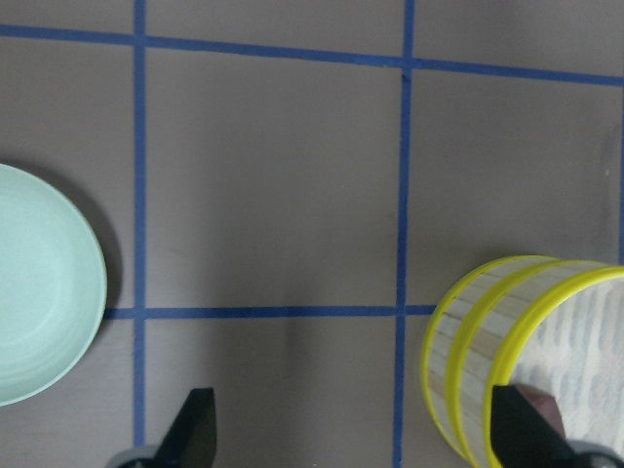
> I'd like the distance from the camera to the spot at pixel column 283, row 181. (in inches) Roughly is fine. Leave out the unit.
17
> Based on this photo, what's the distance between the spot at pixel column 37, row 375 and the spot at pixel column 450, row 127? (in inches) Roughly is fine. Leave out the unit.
17
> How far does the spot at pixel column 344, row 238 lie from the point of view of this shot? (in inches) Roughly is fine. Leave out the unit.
17
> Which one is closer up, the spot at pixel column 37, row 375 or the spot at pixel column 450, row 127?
spot at pixel column 37, row 375
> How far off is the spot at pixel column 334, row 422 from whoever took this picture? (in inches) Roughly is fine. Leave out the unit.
17
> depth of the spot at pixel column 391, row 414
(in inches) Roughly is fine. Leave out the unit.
17
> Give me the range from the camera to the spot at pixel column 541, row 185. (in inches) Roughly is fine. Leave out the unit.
18
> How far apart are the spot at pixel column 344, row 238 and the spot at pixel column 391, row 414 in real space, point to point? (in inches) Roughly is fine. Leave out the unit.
7
